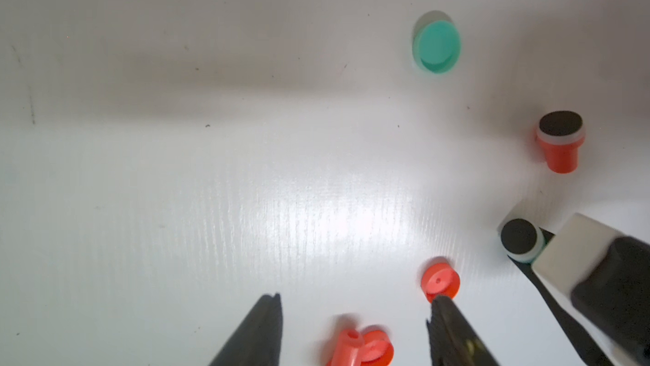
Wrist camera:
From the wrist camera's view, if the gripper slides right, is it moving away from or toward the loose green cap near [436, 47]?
toward
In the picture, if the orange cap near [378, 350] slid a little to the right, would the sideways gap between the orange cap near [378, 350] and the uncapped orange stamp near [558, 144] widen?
no
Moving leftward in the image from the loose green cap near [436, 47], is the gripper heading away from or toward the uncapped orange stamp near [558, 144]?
away from
